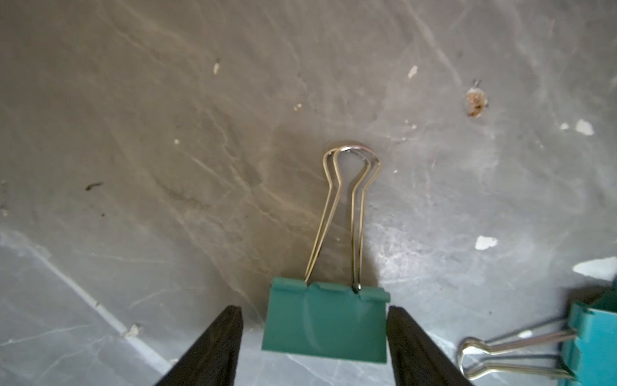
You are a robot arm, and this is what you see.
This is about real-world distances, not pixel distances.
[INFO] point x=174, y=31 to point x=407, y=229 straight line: 4.6 inches
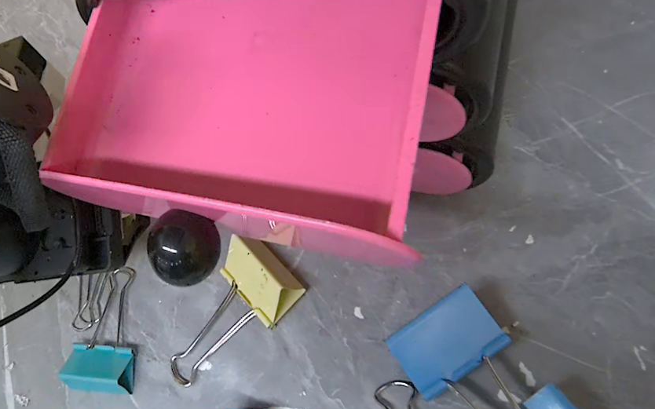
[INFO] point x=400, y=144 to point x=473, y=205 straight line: 6.2 inches
